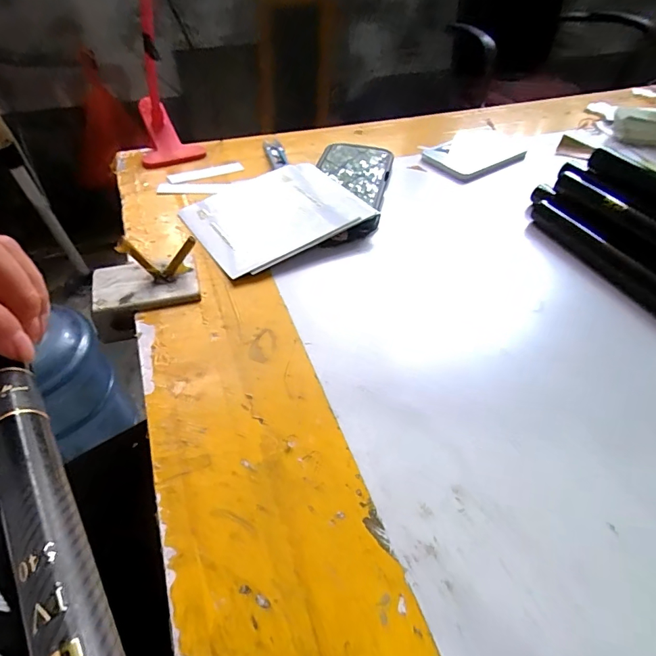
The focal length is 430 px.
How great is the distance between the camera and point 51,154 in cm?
130.8

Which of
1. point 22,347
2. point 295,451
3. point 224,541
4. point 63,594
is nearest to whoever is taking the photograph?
point 63,594

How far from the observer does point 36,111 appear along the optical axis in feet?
4.072

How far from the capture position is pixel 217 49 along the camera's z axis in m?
1.334

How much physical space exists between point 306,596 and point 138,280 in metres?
0.265

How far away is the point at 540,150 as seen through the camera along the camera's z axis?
0.551 m

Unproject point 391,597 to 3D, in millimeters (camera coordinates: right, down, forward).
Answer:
(31, 132, 212)

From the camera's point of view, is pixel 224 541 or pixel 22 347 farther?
pixel 224 541

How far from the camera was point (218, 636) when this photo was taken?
19.9 cm

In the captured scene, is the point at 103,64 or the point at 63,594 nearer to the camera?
the point at 63,594

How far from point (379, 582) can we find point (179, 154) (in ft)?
1.642

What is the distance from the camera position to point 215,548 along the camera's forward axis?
224 mm

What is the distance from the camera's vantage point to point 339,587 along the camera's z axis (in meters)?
0.215

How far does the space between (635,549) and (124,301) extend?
1.200 feet

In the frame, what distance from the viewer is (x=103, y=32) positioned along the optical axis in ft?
3.906

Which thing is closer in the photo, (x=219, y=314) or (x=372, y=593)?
(x=372, y=593)

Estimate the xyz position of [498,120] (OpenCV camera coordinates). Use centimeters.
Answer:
(23.9, -29.3, 60.9)

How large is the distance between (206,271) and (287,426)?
167 mm

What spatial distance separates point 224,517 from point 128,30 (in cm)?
142.4

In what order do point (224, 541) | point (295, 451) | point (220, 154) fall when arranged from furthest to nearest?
1. point (220, 154)
2. point (295, 451)
3. point (224, 541)

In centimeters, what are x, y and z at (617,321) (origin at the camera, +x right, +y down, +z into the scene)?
(24.9, -0.6, 37.3)

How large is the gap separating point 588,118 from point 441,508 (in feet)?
2.011

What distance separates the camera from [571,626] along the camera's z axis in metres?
0.205
